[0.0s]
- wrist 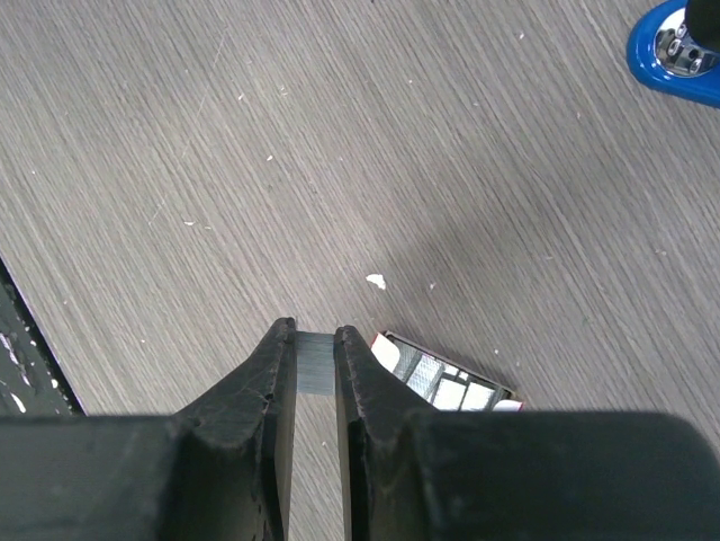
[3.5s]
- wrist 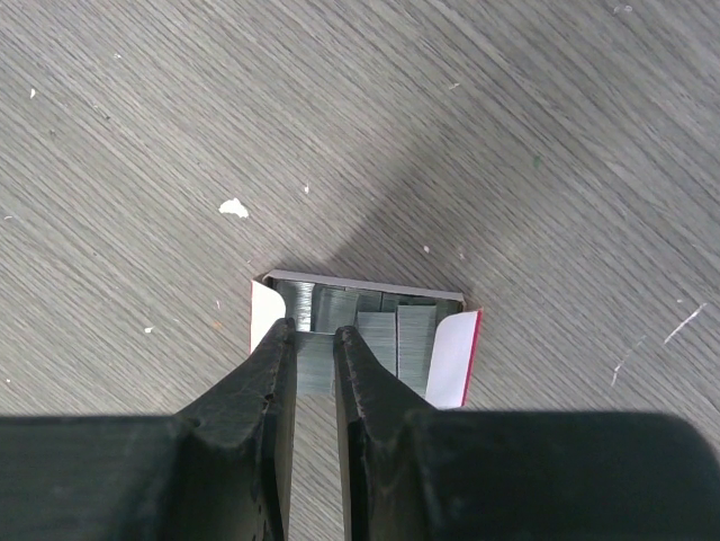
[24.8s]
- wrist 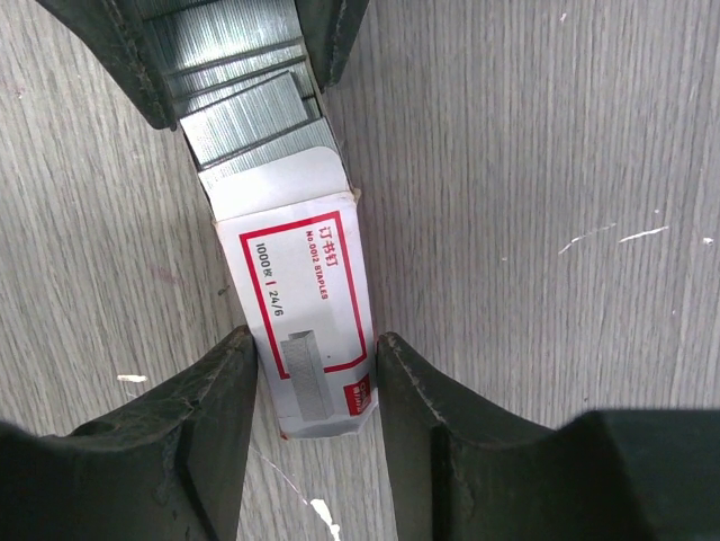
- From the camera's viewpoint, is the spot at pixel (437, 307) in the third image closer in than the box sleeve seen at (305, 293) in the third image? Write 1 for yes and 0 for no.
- 0
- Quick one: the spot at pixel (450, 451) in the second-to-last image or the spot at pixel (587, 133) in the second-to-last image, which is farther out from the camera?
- the spot at pixel (587, 133) in the second-to-last image
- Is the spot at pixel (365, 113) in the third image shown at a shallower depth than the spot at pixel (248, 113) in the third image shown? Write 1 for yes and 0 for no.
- 0
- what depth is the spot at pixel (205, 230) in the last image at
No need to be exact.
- 137 millimetres
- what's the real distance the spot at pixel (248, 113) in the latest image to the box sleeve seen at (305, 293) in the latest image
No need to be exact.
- 47 millimetres
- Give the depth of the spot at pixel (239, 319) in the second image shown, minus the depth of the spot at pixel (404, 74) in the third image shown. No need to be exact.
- 46 millimetres
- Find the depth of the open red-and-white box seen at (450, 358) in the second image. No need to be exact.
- 155 millimetres
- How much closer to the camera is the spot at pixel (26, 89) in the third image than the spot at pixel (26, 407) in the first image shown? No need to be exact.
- 161 millimetres
